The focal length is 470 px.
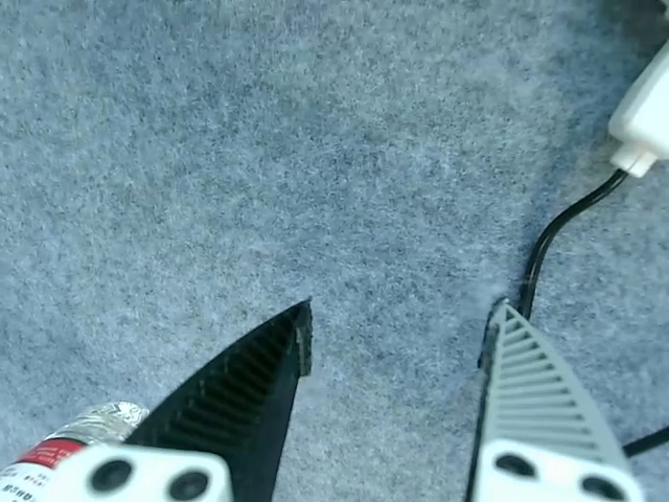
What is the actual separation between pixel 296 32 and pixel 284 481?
8.09 inches

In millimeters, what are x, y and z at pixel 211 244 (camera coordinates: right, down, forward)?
(-57, -5, 225)

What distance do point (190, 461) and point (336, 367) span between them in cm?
14.2

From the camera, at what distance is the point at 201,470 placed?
0.248 ft

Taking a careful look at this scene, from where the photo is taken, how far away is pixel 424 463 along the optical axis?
0.680 feet

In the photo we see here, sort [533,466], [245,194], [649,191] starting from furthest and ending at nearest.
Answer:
[245,194], [649,191], [533,466]

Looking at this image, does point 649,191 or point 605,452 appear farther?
point 649,191

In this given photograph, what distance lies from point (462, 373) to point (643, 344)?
0.07 metres

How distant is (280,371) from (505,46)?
0.468 feet

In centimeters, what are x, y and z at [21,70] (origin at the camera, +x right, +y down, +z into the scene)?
(-16.3, -9.7, 24.9)

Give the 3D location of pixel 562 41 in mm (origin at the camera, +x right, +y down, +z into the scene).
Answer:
(82, -75, 167)

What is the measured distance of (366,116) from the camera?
194mm

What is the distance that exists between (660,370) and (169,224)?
214 mm

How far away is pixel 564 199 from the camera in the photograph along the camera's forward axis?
175mm

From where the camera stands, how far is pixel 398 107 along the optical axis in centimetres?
18.9

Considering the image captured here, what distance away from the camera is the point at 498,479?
0.241ft

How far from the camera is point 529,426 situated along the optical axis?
0.282 ft

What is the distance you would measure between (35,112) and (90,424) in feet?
0.54

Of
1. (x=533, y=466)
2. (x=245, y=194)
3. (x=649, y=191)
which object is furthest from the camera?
(x=245, y=194)

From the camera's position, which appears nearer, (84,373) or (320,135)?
(320,135)

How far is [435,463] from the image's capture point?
206 mm

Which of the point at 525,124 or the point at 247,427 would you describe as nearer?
the point at 247,427

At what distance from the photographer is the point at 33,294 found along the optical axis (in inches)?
10.51
